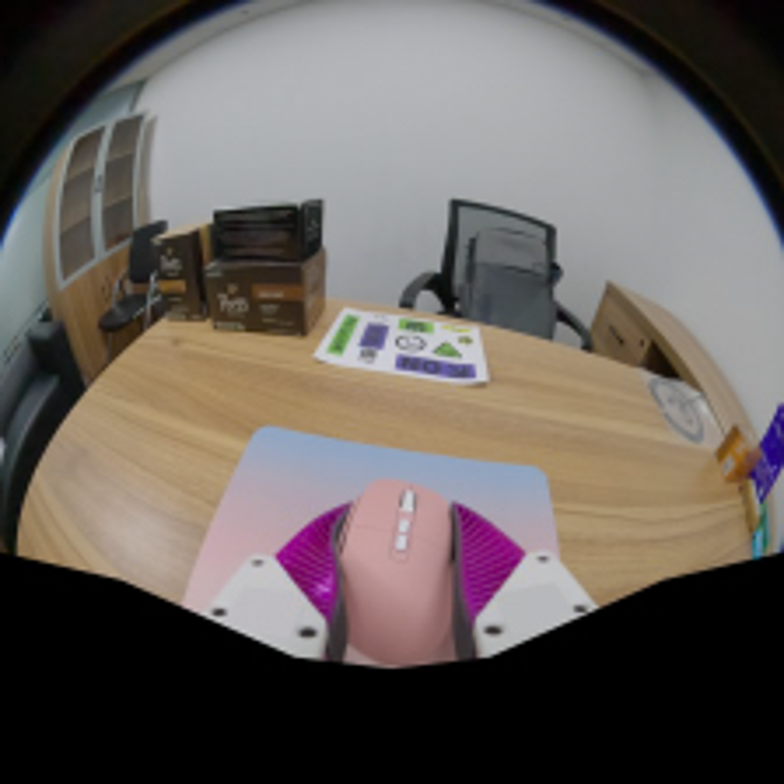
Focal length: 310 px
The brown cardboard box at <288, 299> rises 0.090 m from the work surface.
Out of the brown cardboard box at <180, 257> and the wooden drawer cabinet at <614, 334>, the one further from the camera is the wooden drawer cabinet.
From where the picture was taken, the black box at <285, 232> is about 0.308 m away.
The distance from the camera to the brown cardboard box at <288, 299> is 0.352 m.
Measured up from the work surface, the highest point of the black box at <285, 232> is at 0.166 m.
